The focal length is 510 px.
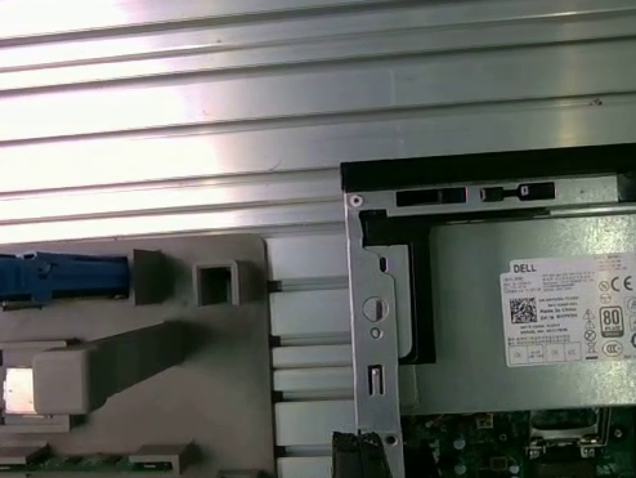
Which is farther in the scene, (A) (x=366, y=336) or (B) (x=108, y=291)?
(B) (x=108, y=291)

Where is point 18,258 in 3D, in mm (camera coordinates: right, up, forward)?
(-138, -9, 235)

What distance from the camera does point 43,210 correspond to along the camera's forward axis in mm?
390

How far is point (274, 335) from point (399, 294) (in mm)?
193

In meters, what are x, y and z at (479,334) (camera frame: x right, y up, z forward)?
(0.064, -0.038, 0.200)

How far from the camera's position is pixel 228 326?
1.201ft

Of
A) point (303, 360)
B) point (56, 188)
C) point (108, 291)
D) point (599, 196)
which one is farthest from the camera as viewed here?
point (56, 188)

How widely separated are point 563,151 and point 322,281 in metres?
0.206

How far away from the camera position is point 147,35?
390 mm

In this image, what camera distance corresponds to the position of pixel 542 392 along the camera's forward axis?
19.7 cm

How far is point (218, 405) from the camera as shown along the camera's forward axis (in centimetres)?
36.3

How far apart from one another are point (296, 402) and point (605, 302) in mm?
229

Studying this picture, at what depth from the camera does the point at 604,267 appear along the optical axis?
0.197 meters

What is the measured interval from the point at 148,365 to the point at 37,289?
8.9 cm

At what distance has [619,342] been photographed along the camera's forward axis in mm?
195

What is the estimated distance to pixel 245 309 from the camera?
0.366 m

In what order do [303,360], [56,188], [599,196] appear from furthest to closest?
[56,188], [303,360], [599,196]

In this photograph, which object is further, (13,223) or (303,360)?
(13,223)

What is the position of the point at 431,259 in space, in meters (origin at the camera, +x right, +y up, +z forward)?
(0.046, -0.008, 0.204)

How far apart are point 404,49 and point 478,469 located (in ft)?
0.967

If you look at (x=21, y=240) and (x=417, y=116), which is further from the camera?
(x=21, y=240)

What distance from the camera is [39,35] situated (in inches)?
15.70

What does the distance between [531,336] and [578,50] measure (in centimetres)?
25.4
